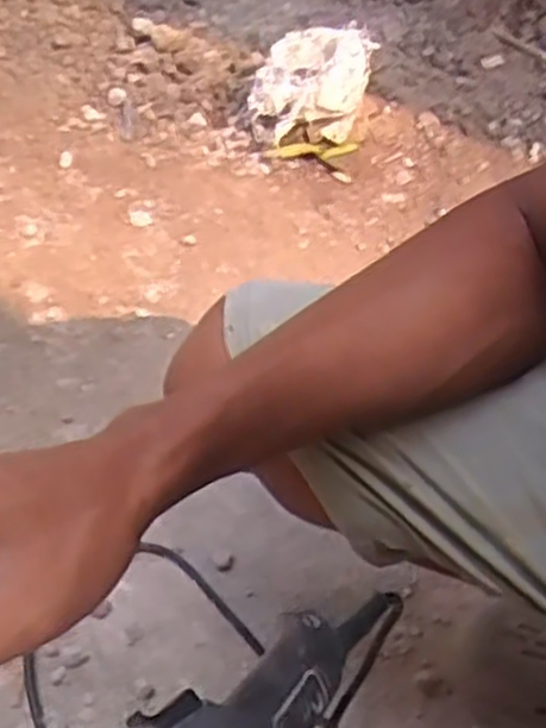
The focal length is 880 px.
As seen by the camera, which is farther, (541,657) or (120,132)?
(120,132)

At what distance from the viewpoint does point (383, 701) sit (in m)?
0.701

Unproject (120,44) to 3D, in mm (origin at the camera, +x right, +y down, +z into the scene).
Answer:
(-221, -465, 1279)

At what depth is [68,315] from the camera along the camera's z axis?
3.081ft

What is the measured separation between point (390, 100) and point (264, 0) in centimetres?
30.2

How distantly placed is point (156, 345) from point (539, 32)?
86.9 centimetres

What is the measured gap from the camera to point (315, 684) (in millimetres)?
385

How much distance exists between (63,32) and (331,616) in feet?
3.112

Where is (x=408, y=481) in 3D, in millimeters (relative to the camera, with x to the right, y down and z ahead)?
(70, 60, 456)

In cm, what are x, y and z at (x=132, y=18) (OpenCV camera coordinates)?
(-21.2, -52.2, 132.6)

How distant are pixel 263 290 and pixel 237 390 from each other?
5.78 inches

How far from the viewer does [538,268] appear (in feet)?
1.473

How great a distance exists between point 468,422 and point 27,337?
57.1 centimetres

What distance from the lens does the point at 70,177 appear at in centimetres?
108.4

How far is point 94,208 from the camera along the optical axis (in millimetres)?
1046

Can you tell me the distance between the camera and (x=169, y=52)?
125.2 centimetres

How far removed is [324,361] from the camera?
15.34 inches

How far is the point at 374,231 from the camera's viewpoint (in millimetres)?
1058

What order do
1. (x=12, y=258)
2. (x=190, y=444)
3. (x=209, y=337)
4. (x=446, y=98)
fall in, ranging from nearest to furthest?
(x=190, y=444) → (x=209, y=337) → (x=12, y=258) → (x=446, y=98)

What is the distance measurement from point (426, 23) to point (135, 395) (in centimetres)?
85.9

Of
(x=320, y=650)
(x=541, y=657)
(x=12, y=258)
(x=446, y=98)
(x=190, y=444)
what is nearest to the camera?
(x=190, y=444)

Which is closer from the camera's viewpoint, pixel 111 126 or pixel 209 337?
pixel 209 337

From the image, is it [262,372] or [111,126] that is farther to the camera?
[111,126]
